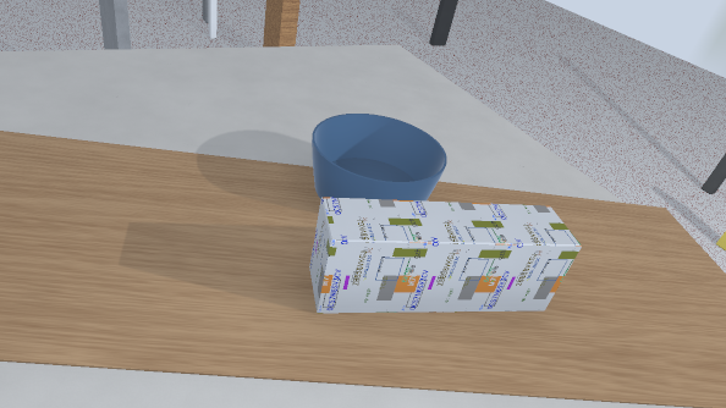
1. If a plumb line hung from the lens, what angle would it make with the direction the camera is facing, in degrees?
55
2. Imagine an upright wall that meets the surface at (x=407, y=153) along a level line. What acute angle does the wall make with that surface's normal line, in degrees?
79
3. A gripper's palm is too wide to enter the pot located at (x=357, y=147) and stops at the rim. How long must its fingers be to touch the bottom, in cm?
4.1
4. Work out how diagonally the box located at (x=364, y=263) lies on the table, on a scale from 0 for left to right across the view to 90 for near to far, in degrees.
11
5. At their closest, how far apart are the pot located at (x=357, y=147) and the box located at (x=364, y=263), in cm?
4.2
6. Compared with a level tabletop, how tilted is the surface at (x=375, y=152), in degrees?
78
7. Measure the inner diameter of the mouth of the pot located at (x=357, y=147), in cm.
10.7
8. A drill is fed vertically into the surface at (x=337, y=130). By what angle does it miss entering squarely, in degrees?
81
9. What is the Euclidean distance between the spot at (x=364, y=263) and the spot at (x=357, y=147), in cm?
19.4
